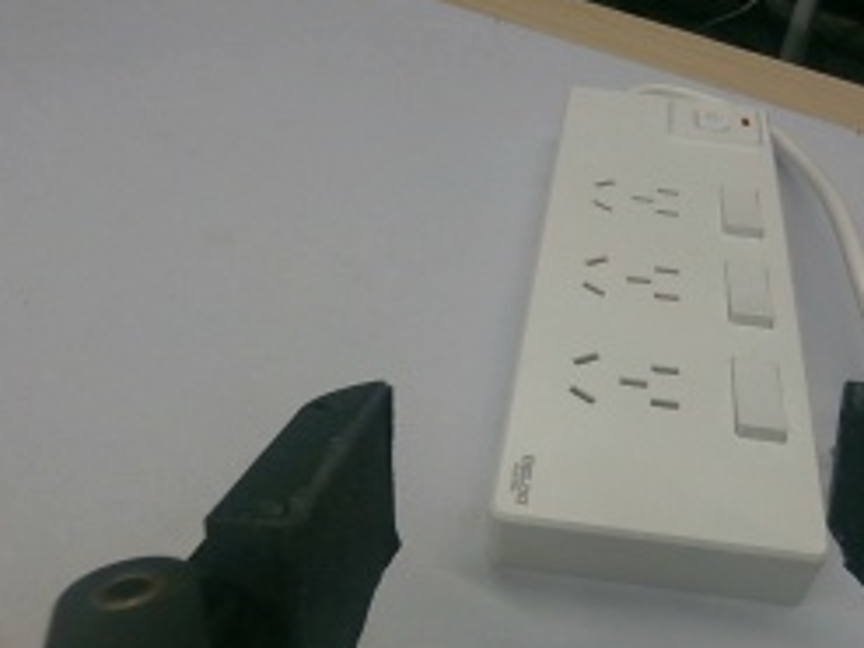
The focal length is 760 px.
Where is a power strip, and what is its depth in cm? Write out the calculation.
Location: (669, 338)
Opposite edges: (526, 322), (799, 360)
Span in pixels = sqrt((799 - 526)**2 + (360 - 322)**2) = 276 px
Real span ~ 8.3 cm
Distance = focal length * real span / span in pixels = 760 * 8.3 / 276 = 22.9 cm
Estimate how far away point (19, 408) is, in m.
0.230
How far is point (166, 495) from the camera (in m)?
0.213
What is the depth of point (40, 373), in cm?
23.9
